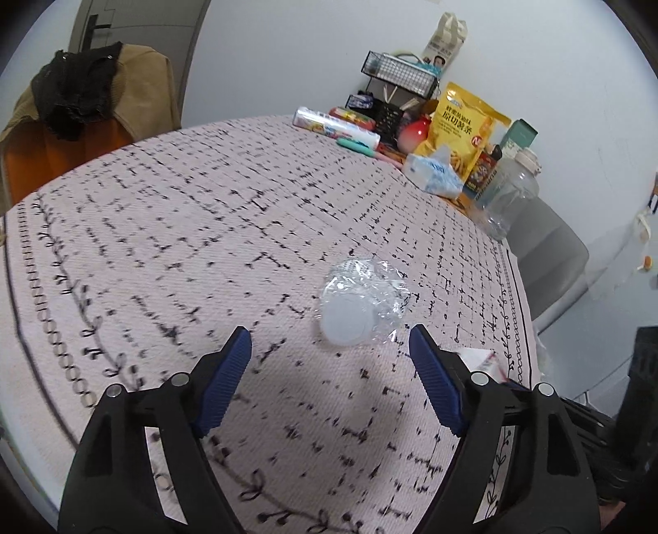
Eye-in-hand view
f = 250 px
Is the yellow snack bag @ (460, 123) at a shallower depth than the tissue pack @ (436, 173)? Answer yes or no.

No.

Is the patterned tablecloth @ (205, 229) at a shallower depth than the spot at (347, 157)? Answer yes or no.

Yes.

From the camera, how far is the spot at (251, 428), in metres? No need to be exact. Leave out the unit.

0.12

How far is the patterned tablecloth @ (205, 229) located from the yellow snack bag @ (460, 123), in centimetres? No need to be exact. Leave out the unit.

69

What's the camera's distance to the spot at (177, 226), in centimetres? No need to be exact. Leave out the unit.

20

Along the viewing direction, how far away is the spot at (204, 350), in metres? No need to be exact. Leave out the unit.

0.14

